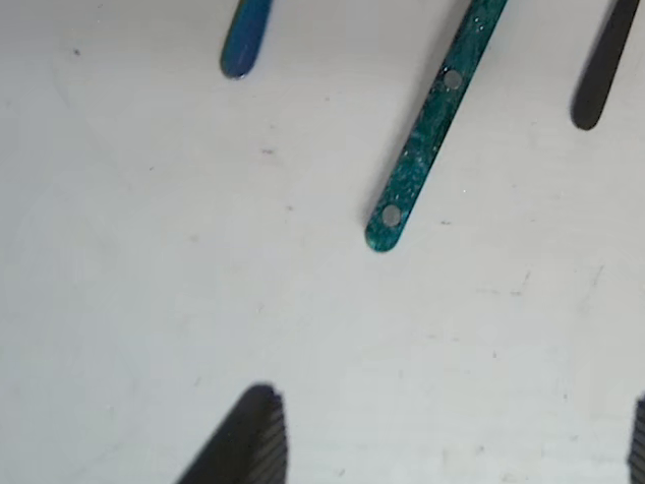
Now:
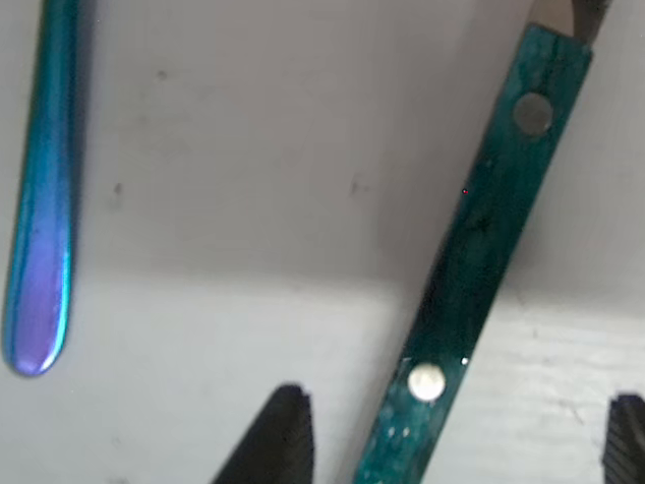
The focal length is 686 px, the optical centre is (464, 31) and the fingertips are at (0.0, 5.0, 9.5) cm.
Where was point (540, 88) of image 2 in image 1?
out of view
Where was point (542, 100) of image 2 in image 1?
out of view
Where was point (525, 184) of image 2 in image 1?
out of view
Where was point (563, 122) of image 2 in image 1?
out of view
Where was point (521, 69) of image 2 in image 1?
out of view
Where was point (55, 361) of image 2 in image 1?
[245, 75]
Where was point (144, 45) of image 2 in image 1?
out of view
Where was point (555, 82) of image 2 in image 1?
out of view
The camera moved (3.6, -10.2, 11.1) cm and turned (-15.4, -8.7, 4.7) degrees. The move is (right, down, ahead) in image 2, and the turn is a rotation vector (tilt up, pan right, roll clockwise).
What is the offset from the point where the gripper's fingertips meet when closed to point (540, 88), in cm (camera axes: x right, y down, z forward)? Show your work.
Same point in image 1: out of view, so can't triangulate
Depth by eye ≈ 10.8 cm
Right of the camera = (x - centre x) × depth / focal length = (540 - 464) × 10.8 / 686 = 1.2 cm
Down from the camera = (y - centre y) × depth / focal length = (88 - 31) × 10.8 / 686 = 0.9 cm
Offset = (right, down, depth) - fingertips = (1.2, 0.9, 10.8) - (0.0, 5.0, 9.5) = (1.2, -4.1, 1.3) cm
Between the fingers? no
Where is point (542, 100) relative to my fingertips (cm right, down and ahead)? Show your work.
Same point in image 1: out of view, so can't triangulate
Depth by eye ≈ 10.7 cm
Right of the camera = (x - centre x) × depth / focal length = (542 - 464) × 10.7 / 686 = 1.2 cm
Down from the camera = (y - centre y) × depth / focal length = (100 - 31) × 10.7 / 686 = 1.1 cm
Offset = (right, down, depth) - fingertips = (1.2, 1.1, 10.7) - (0.0, 5.0, 9.5) = (1.2, -3.9, 1.2) cm
Between the fingers? no
